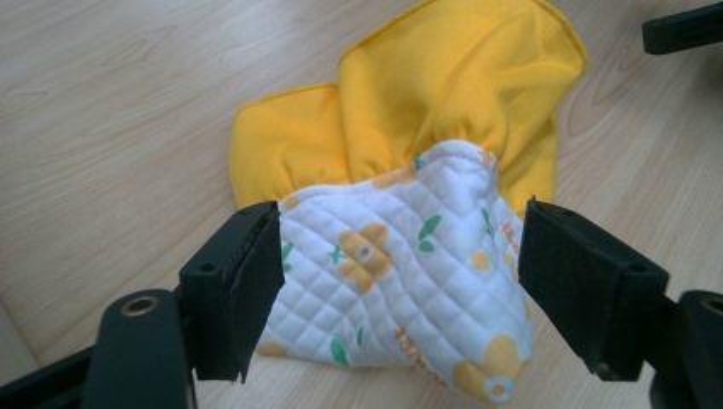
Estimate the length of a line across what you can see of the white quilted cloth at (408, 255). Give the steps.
Real size ≈ 8.3 cm
Edges: (392, 364), (424, 153)
Size in the image = √((424 - 392)² + (364 - 153)²) = 213 px
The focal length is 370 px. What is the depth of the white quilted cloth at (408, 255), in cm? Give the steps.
Distance = focal length × real size / size in the image = 370 × 8.3 / 213 = 14.4 cm
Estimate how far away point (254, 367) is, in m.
0.170
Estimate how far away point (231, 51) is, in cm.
26.8
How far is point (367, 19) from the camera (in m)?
0.293
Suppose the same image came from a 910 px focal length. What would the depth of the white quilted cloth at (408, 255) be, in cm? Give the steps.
Distance = focal length × real size / size in the image = 910 × 8.3 / 213 = 35.5 cm
